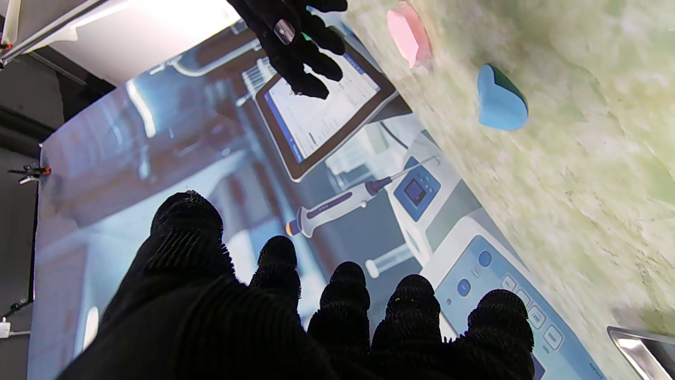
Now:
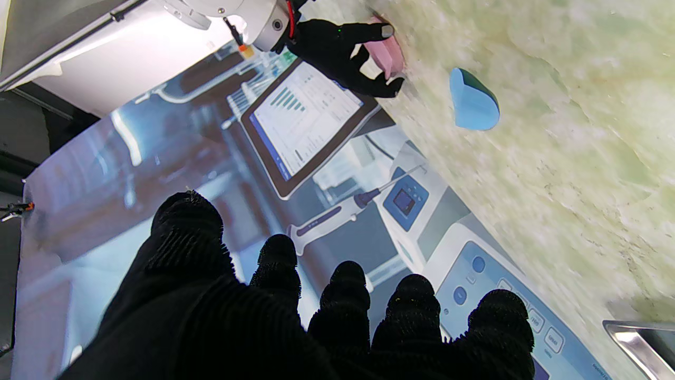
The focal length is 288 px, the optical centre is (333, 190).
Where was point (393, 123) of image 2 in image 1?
[410, 111]
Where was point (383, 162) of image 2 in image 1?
[397, 150]
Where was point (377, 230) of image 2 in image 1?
[387, 217]
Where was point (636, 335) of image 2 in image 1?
[639, 343]
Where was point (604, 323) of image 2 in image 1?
[609, 328]
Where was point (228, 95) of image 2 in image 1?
[243, 72]
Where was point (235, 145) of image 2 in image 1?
[249, 124]
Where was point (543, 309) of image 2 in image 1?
[546, 306]
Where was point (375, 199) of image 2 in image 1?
[386, 187]
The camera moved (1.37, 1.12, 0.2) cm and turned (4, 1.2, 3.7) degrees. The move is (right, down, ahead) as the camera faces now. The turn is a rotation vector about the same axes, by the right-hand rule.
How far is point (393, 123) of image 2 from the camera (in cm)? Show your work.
Same point in image 1: (410, 111)
Lens distortion: small
Corrected for the turn = (410, 111) rotated by (-4, -1.2, -3.7) degrees = (398, 128)
Parallax in x = 398 − 393 = 5 px, too small to triangulate
Depth ≈ 74.8 cm
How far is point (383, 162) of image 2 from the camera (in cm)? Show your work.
Same point in image 1: (397, 150)
Lens distortion: small
Corrected for the turn = (397, 150) rotated by (-4, -1.2, -3.7) degrees = (388, 167)
Parallax in x = 388 − 383 = 5 px, too small to triangulate
Depth ≈ 70.9 cm
